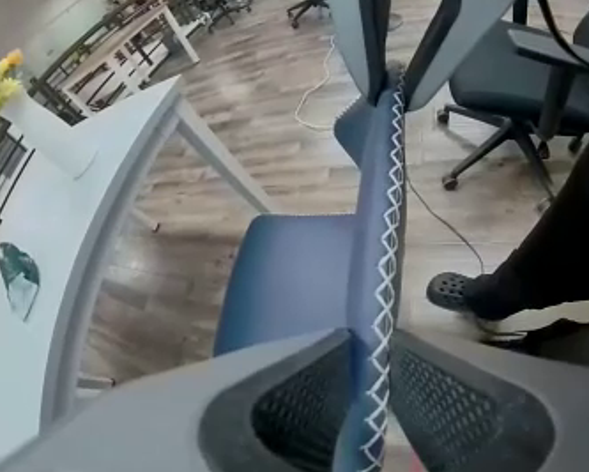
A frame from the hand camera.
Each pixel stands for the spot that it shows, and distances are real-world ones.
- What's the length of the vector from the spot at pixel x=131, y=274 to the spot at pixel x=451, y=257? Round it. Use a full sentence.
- In the real scene, the spot at pixel x=131, y=274 and the spot at pixel x=451, y=257 are separated by 1.7 m, point to point.
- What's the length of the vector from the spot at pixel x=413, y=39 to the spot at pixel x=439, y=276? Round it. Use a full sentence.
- In the real scene, the spot at pixel x=413, y=39 and the spot at pixel x=439, y=276 are separated by 1.6 m, point to point.
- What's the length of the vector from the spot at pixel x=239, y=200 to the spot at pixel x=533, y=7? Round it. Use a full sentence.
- In the real scene, the spot at pixel x=239, y=200 and the spot at pixel x=533, y=7 are separated by 2.7 m, point to point.
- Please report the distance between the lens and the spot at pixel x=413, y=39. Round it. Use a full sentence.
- Measured from the camera, the spot at pixel x=413, y=39 is 1.4 m away.
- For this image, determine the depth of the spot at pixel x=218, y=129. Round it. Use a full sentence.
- The distance between the camera and the spot at pixel x=218, y=129 comes out to 1.8 m.
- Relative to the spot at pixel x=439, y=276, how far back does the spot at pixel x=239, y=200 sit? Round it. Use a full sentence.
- The depth gap between the spot at pixel x=439, y=276 and the farther spot at pixel x=239, y=200 is 0.6 m.
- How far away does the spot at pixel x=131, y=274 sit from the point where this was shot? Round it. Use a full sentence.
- The depth of the spot at pixel x=131, y=274 is 1.6 m.
